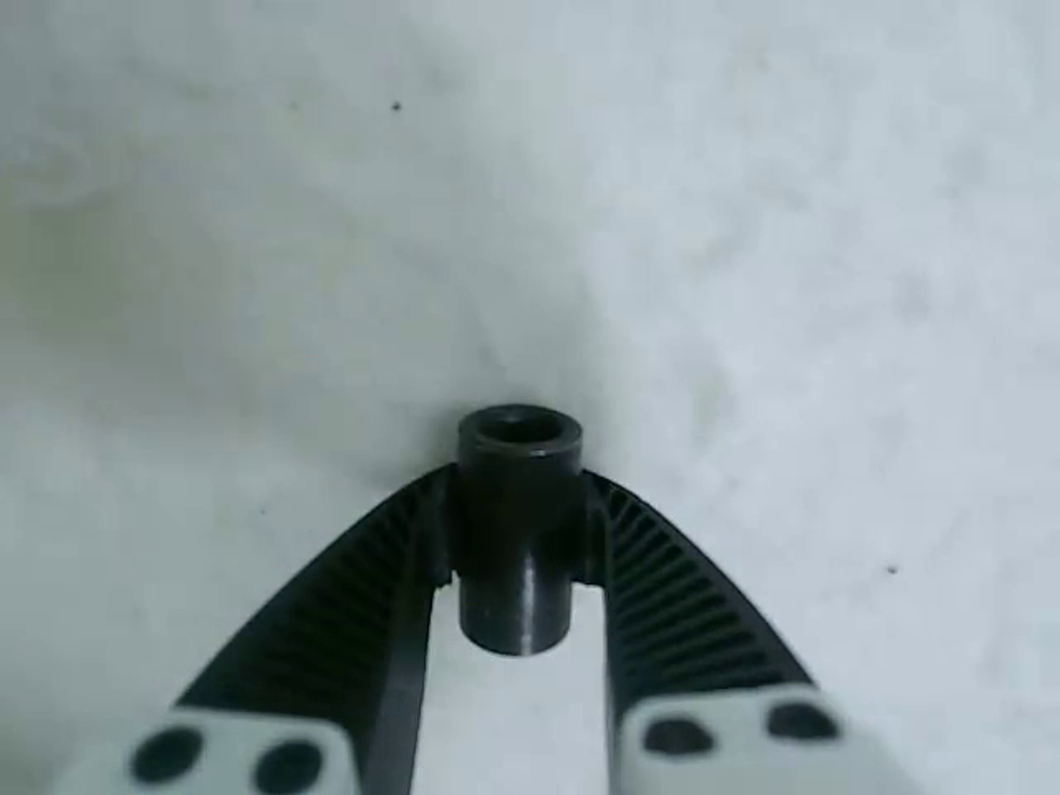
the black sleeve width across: 1 inch
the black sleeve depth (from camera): 5 inches
